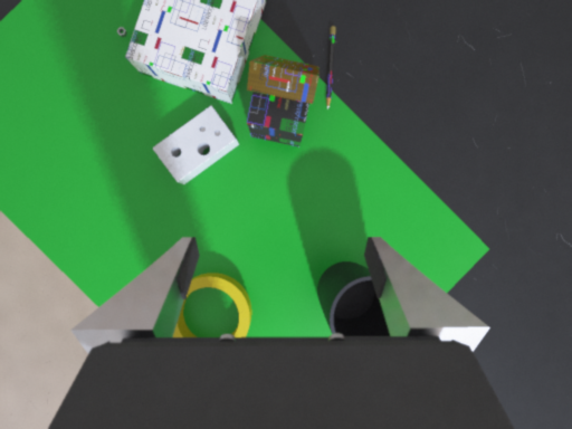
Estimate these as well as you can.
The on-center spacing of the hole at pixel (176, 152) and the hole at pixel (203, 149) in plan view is 3.4cm.
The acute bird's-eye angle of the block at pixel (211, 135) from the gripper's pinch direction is 36°.
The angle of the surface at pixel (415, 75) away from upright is 90°.
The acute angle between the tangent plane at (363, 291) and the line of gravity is 90°.
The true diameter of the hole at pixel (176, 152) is 1.3cm.
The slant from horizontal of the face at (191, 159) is 0°.
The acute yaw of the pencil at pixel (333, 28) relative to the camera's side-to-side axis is 86°.
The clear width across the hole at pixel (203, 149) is 1.6cm.
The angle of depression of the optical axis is 89°.
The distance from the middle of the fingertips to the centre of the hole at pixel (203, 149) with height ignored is 13.5cm.
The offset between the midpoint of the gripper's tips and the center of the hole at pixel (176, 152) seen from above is 15.8cm.
